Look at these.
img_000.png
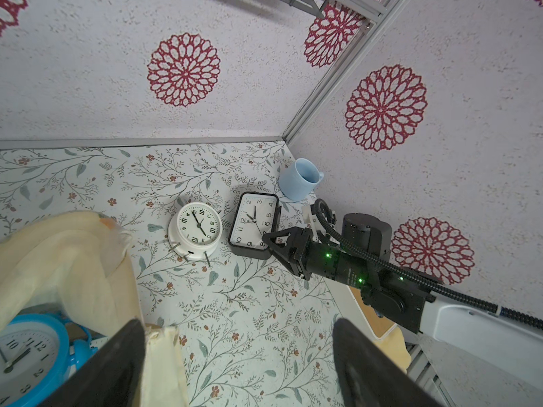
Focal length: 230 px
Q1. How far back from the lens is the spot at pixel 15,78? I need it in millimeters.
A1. 320mm

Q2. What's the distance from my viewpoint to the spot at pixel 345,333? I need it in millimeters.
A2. 86mm

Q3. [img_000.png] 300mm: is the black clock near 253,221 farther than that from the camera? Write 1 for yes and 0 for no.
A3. 1

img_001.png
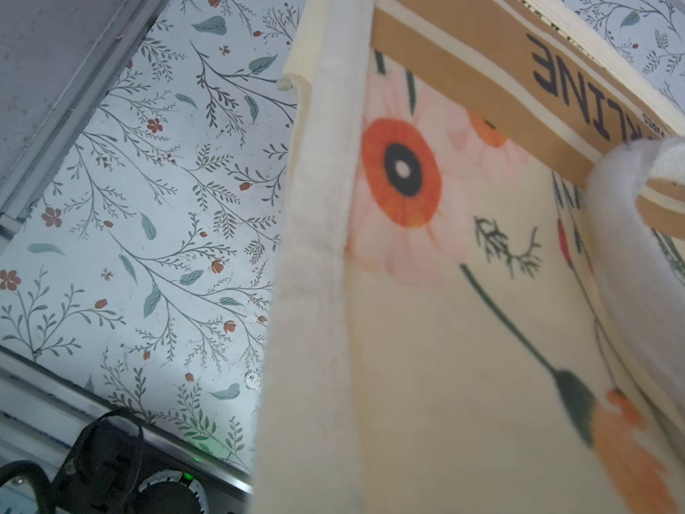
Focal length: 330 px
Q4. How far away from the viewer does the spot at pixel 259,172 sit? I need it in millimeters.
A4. 340mm

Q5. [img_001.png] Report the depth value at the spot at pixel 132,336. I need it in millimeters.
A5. 313mm

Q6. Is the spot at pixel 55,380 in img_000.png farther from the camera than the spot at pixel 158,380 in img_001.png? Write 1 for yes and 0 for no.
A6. 0

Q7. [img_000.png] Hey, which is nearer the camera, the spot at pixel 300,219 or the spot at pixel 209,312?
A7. The spot at pixel 209,312

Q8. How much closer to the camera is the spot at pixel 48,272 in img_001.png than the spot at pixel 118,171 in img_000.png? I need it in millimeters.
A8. 153mm

